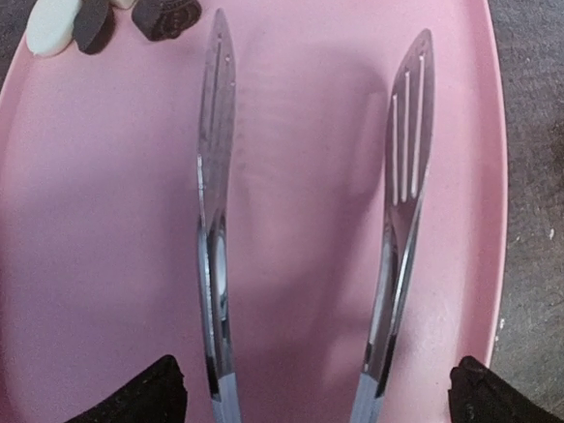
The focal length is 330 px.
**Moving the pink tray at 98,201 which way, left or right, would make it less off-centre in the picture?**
Right.

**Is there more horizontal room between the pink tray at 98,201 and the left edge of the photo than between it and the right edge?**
No.

